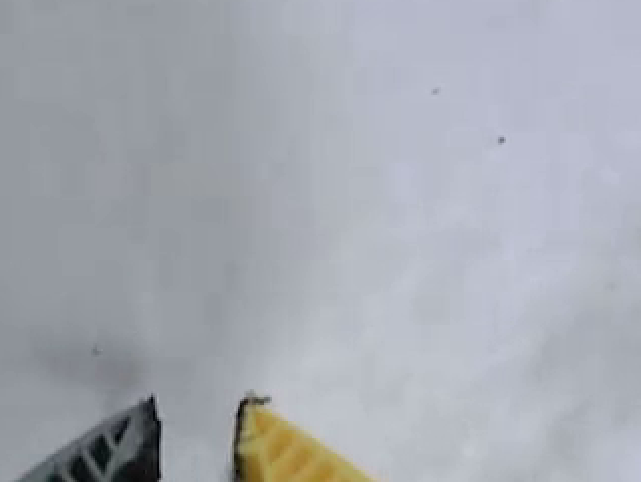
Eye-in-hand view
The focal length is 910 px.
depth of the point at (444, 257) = 14.3 cm.
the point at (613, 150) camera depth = 14.7 cm.
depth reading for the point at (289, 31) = 13.8 cm.
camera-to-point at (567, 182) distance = 14.6 cm.
